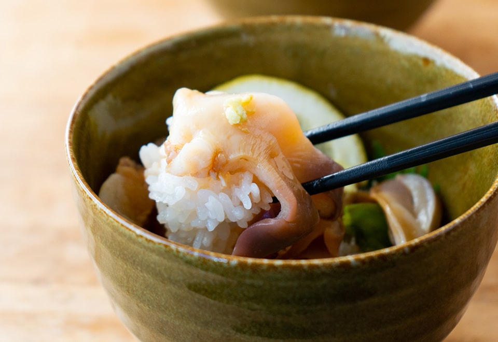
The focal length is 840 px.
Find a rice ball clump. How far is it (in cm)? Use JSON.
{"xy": [203, 203], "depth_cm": 20.8}
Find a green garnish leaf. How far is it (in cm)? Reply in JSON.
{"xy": [366, 226], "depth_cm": 24.9}
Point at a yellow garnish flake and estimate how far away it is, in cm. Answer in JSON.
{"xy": [237, 109], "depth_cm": 20.9}
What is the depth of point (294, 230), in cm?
20.5
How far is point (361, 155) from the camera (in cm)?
26.7
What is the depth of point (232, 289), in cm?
17.7
